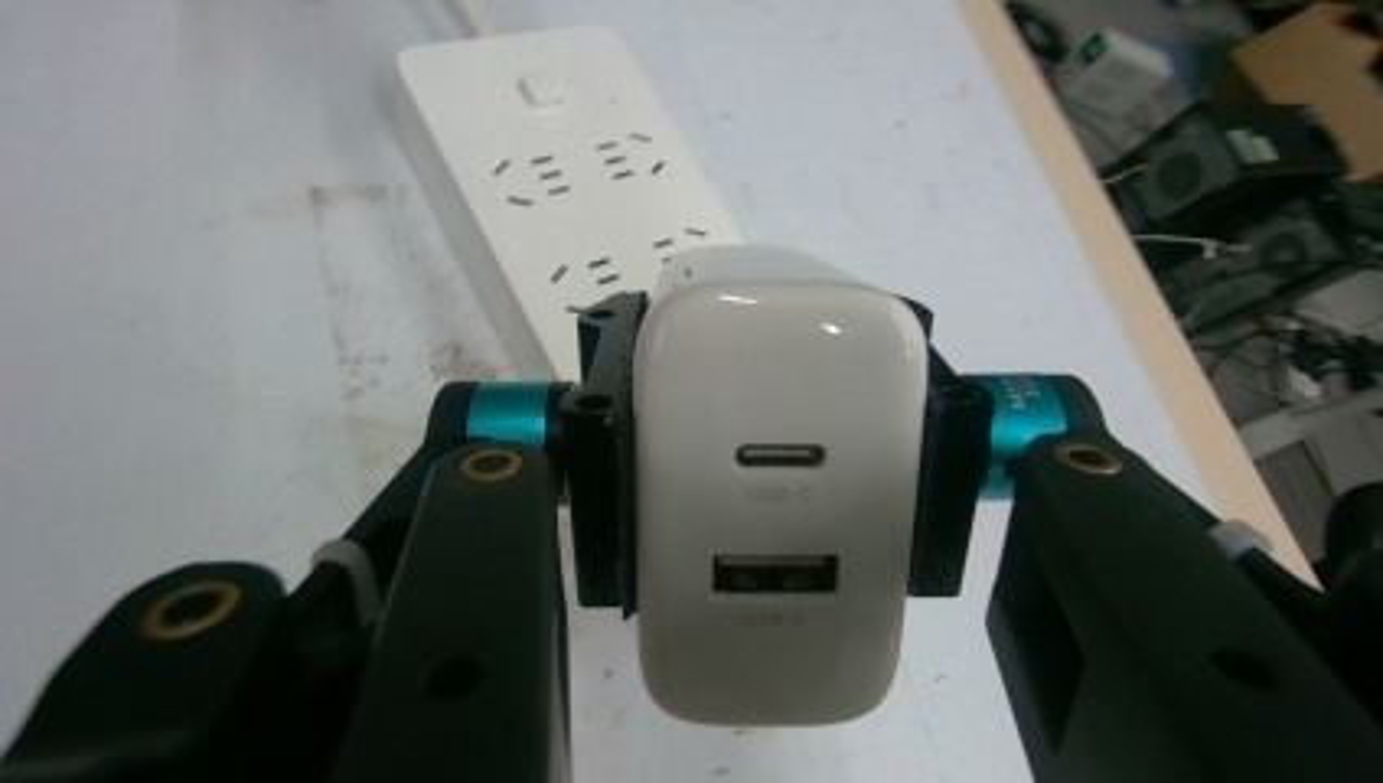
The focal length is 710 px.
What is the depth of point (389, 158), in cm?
24.9
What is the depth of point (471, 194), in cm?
22.2
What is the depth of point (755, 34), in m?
0.349
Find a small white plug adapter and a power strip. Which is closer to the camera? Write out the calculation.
Small white plug adapter: at (781, 350), depth ≈ 8.0 cm
Power strip: at (562, 181), depth ≈ 23.6 cm
Compare the depths: 8.0 < 23.6
Answer: small white plug adapter
